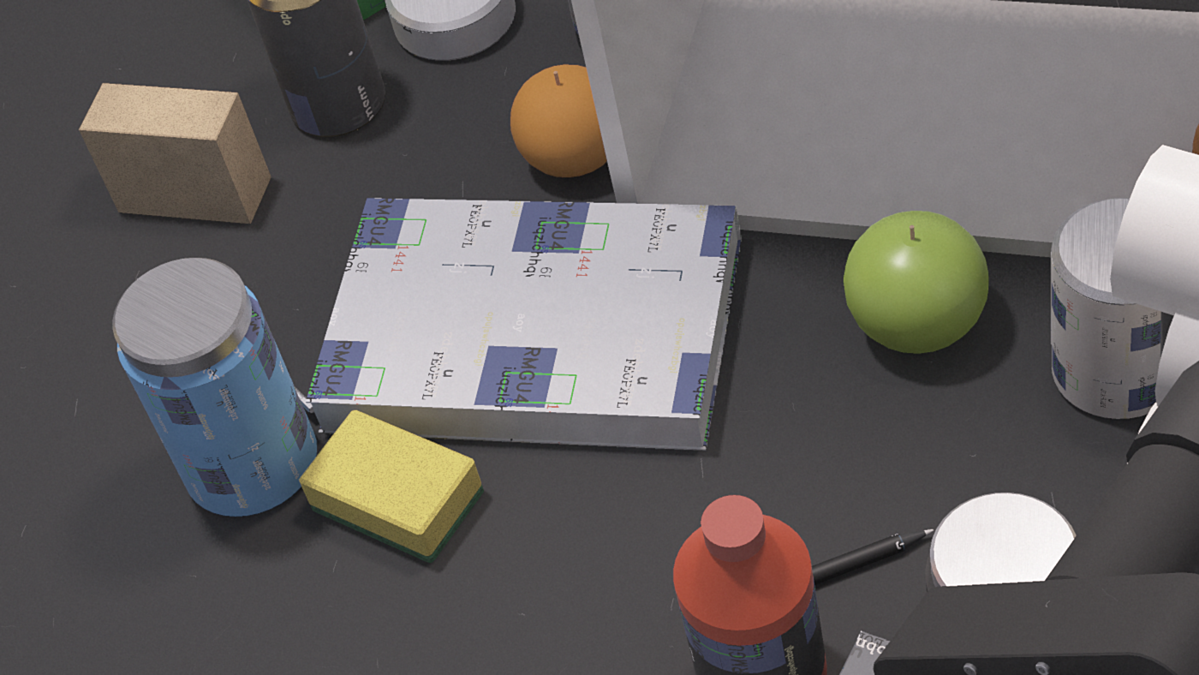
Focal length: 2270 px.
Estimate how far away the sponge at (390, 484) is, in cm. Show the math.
Physical size ≈ 9.2 cm
Edges: (320, 452), (464, 517)
Apparent size = √((464 - 320)² + (517 - 452)²) = 158 px
Distance from the camera = focal length · physical size / apparent size = 2270 · 9.2 / 158 = 132.2 cm
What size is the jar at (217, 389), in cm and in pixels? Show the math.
Physical size ≈ 15.9 cm
Edges: (156, 267), (276, 506)
Apparent size = √((276 - 156)² + (506 - 267)²) = 267 px
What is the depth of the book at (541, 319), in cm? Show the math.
Physical size ≈ 23.7 cm
Edges: (333, 310), (726, 328)
Apparent size = √((726 - 333)² + (328 - 310)²) = 393 px
Distance from the camera = focal length · physical size / apparent size = 2270 · 23.7 / 393 = 136.9 cm
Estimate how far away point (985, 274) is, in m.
1.284
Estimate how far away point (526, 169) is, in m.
1.459
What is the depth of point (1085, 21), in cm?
144.3
